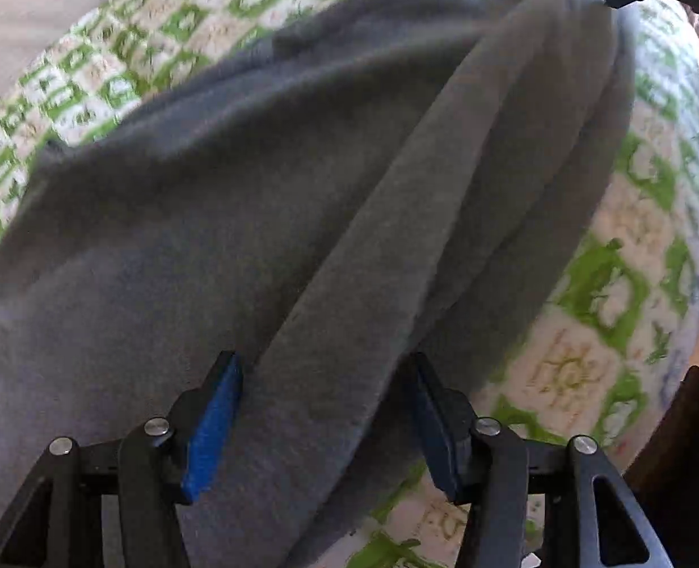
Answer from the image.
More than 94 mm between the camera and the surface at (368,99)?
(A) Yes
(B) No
A
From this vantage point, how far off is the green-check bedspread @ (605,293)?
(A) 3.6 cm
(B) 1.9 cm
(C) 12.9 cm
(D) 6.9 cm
C
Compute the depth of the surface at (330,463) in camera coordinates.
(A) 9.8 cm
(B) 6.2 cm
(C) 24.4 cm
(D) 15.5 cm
A
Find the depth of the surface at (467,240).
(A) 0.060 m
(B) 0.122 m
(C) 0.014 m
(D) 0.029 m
B
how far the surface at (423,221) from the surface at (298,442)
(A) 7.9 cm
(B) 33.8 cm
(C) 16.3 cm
A
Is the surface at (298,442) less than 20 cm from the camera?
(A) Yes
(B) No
A
